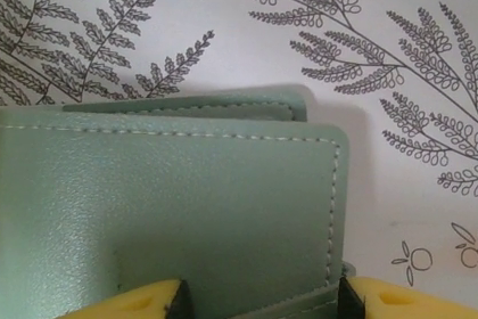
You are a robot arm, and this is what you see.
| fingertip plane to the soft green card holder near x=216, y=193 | 0.3 inches |
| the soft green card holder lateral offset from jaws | 0.4 inches to the left |
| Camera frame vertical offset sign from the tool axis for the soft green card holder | up |
